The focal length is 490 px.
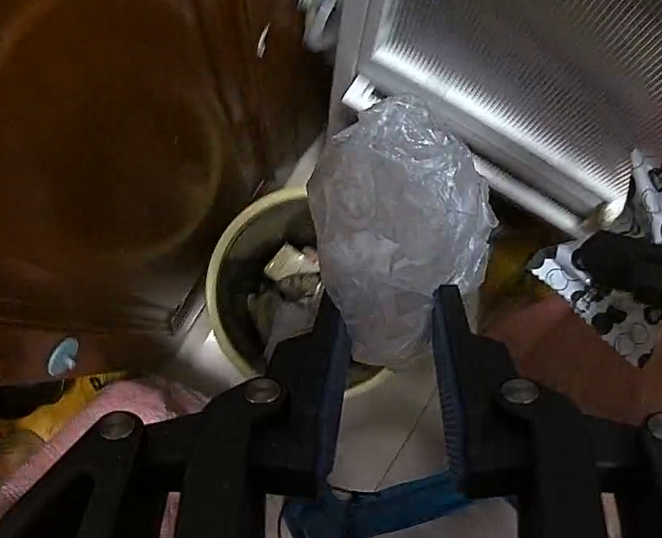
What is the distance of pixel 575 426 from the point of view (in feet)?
0.230

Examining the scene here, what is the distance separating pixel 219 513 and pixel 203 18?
28.6 centimetres

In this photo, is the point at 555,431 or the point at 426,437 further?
the point at 426,437

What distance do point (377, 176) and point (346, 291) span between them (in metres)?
0.032

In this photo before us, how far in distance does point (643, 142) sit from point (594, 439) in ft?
1.036

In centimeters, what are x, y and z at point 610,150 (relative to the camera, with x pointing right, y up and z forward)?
(21.6, 8.5, 32.7)

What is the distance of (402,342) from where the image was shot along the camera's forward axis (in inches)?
5.66

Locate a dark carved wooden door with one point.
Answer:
(53,52)

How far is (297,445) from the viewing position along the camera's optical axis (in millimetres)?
80

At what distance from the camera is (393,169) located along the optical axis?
0.128m

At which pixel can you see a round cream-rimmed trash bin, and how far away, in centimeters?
(230,257), 62.1 centimeters

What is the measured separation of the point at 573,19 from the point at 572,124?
10.5cm

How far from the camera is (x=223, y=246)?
0.590 metres

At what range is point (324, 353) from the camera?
0.332ft

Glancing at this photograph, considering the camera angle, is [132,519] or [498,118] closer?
[132,519]

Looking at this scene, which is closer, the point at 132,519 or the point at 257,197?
the point at 132,519

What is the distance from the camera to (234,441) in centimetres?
7.6

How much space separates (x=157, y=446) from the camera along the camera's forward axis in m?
0.081

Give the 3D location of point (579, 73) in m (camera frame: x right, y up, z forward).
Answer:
(0.165, 0.126, 0.277)
